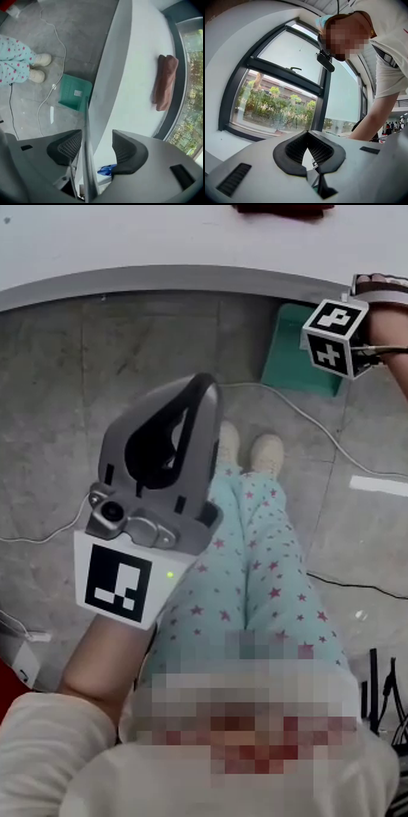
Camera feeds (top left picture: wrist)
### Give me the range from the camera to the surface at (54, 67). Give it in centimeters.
34.5 centimeters.

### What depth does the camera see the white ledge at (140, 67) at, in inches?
4.2 inches.

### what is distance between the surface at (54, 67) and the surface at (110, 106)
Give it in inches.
20.4 inches.

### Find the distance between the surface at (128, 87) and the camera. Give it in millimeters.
113 millimeters.

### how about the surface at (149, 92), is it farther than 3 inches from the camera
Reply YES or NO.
YES.

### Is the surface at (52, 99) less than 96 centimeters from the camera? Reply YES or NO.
YES.

